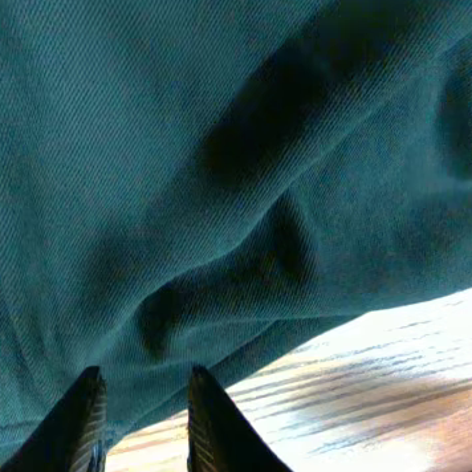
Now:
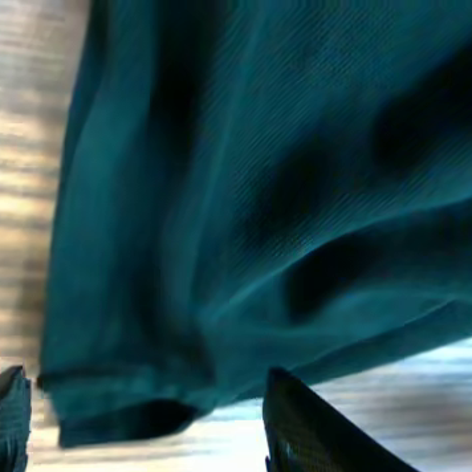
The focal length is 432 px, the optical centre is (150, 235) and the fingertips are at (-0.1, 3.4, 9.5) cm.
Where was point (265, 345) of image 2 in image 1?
[143, 381]
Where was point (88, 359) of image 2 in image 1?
[2, 423]
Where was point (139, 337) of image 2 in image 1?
[31, 395]
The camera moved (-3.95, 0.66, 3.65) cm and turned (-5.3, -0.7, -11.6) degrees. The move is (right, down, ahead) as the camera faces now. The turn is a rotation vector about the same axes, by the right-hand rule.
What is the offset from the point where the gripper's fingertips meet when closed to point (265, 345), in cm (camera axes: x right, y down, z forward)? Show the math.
Same point in image 1: (143, 381)
Lens distortion: small
Corrected for the turn = (143, 381) rotated by (5.3, 0.7, 11.6) degrees = (124, 334)
Shift in x = 124 - 265 = -141 px
Pixels from centre = 124 - 150 = -26 px
Depth = (focal length * move right - pixels from centre * move ahead) / shift = (432 * (-3.95) - (-26) * 3.65) / (-141) = (-1706.4 - (-94.9)) / (-141) = -1611.5 / (-141) = 11.4 cm
Right of the camera = (x - centre x) * depth / focal length = (265 - 150) * 11.4 / 432 = 3.0 cm
Down from the camera = (y - centre y) * depth / focal length = (345 - 235) * 11.4 / 432 = 2.9 cm
Offset = (right, down, depth) - fingertips = (3.0, 2.9, 11.4) - (-0.1, 3.4, 9.5) = (3.1, -0.5, 1.9) cm
Between the fingers? no
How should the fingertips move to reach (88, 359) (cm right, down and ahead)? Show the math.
Same point in image 1: (2, 423)
Lens distortion: small
Corrected for the turn = (2, 423) rotated by (5.3, 0.7, 11.6) degrees = (-17, 345)
Shift in x = -17 - 88 = -105 px
Pixels from centre = -17 - 150 = -167 px
Depth = (focal length * move right - pixels from centre * move ahead) / shift = (432 * (-3.95) - (-167) * 3.65) / (-105) = (-1706.4 - (-609.55)) / (-105) = -1096.85 / (-105) = 10.4 cm
Right of the camera = (x - centre x) * depth / focal length = (88 - 150) * 10.4 / 432 = -1.5 cm
Down from the camera = (y - centre y) * depth / focal length = (359 - 235) * 10.4 / 432 = 3.0 cm
Offset = (right, down, depth) - fingertips = (-1.5, 3.0, 10.4) - (-0.1, 3.4, 9.5) = (-1.4, -0.4, 0.9) cm
Between the fingers? maybe
